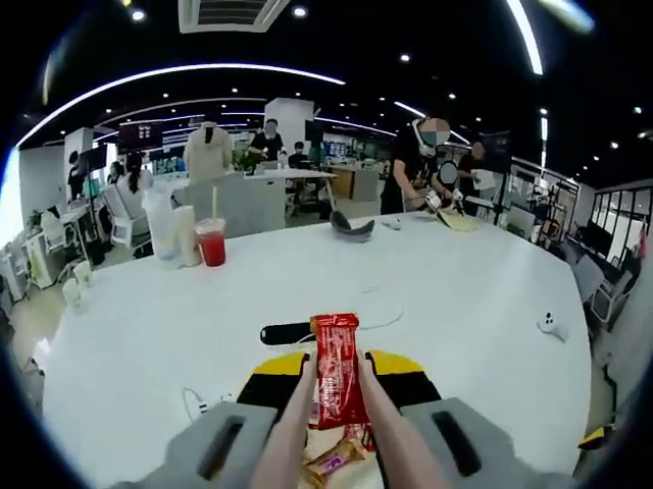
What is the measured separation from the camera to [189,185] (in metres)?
1.05

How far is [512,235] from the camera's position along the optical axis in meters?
1.16

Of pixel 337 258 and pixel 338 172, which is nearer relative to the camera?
pixel 337 258

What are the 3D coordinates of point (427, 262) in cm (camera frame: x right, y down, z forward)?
(32.0, 3.3, 68.6)

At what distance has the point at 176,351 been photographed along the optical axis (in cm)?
28.3

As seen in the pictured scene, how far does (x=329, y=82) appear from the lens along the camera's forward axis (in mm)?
3150

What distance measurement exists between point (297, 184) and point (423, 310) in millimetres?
3819

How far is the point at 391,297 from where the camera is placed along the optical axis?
1.644 feet

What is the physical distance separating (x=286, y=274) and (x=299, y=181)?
3.63m

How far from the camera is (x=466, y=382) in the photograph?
274 mm

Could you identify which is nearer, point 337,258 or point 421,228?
point 337,258

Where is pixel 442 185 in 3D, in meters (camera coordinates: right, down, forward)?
(0.795, -0.486, 1.372)

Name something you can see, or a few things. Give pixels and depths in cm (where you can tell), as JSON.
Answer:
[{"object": "tray", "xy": [353, 473]}, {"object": "white bench", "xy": [449, 295], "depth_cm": 51.5}, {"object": "white power strip", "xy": [209, 405]}, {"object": "red snack bar", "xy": [339, 369], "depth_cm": 11.5}, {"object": "red drink cup", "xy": [212, 245], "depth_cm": 52.7}]

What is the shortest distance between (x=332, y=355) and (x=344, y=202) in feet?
14.89

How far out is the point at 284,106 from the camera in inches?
174.60

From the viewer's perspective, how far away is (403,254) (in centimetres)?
73.2

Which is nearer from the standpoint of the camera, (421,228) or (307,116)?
(421,228)

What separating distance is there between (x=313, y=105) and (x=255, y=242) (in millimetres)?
5710
